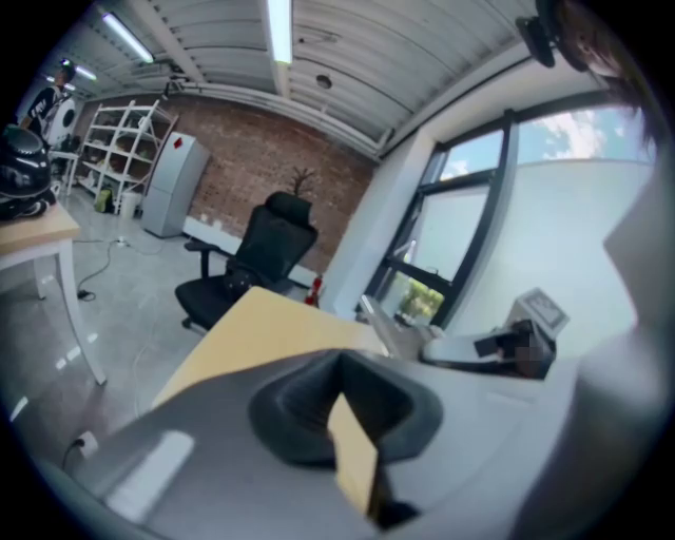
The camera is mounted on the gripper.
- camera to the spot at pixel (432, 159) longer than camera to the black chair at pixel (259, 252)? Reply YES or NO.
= YES
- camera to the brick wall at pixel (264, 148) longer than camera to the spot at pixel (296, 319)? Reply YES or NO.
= YES
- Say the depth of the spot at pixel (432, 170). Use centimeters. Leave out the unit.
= 148.9
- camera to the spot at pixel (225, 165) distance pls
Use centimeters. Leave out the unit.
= 202.7
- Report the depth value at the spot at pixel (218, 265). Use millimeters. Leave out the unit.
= 2017
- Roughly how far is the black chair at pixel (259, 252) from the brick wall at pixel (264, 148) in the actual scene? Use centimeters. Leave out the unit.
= 227.8
